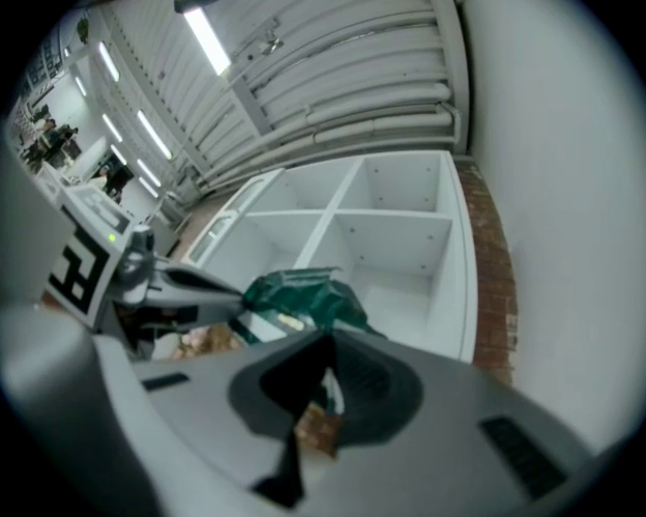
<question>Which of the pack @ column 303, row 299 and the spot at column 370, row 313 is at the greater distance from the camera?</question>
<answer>spot at column 370, row 313</answer>
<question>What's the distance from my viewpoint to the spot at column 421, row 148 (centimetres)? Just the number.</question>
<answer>83.0</answer>
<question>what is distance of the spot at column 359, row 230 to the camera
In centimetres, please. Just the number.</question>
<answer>38.1</answer>
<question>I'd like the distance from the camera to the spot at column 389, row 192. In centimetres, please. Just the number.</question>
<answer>55.5</answer>
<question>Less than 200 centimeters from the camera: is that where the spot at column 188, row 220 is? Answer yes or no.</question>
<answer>no</answer>
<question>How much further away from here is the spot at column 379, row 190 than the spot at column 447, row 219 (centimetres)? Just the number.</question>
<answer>32.9</answer>
